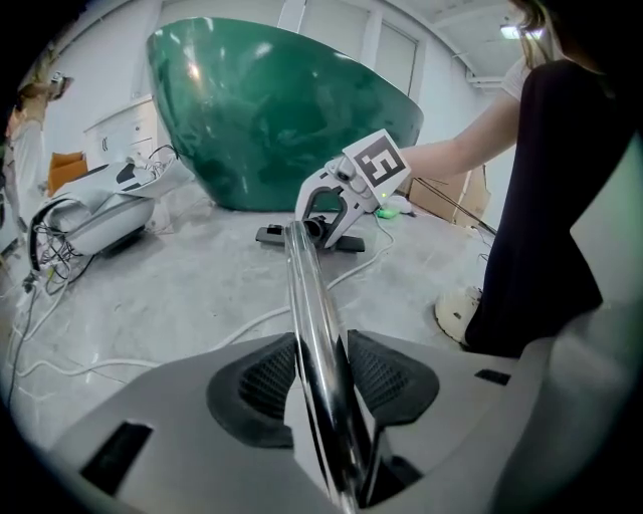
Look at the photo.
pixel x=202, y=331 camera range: 7 in
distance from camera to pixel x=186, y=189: 31 in
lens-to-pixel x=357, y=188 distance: 9 in
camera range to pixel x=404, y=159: 7 in
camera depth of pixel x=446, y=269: 17 in
